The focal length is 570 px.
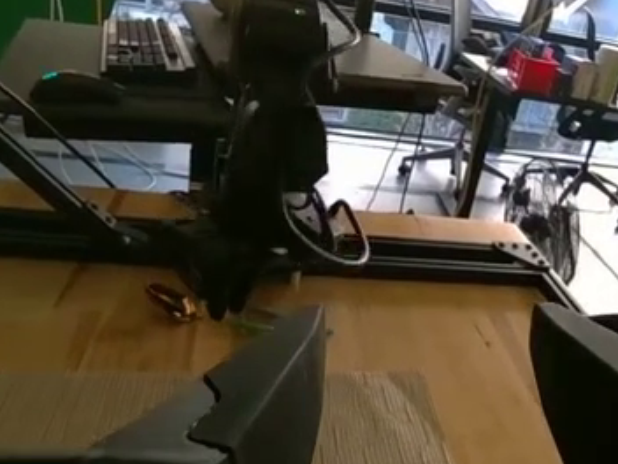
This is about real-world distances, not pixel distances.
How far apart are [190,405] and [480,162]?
8.815ft

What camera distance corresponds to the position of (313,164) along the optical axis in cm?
46.2

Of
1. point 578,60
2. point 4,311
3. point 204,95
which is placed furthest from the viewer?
point 578,60

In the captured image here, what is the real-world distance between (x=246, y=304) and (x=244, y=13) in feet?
0.930

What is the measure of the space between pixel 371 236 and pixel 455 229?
139mm

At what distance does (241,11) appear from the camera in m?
0.427

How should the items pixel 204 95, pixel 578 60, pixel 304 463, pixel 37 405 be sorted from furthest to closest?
pixel 578 60, pixel 204 95, pixel 37 405, pixel 304 463

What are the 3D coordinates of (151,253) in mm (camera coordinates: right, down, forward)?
(-162, 23, 628)

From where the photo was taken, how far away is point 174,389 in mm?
477

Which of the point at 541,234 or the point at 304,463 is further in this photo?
the point at 541,234

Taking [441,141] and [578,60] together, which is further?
[441,141]

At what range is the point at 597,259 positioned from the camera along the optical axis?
2.636 meters

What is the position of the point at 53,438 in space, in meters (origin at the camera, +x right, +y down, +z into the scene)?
(-0.175, 0.143, 0.422)

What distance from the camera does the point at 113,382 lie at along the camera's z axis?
477mm

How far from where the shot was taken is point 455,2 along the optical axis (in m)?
2.921

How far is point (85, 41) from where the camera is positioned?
1164mm

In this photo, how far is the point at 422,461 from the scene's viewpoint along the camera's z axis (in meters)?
0.432

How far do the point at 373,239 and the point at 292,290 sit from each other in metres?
0.142

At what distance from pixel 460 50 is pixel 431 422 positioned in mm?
2806

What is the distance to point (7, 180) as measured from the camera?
28.60 inches

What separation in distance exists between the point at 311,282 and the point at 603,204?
3.199 metres

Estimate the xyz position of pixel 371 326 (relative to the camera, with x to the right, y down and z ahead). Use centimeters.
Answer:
(6.5, 9.5, 57.7)

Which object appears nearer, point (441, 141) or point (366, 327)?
point (366, 327)
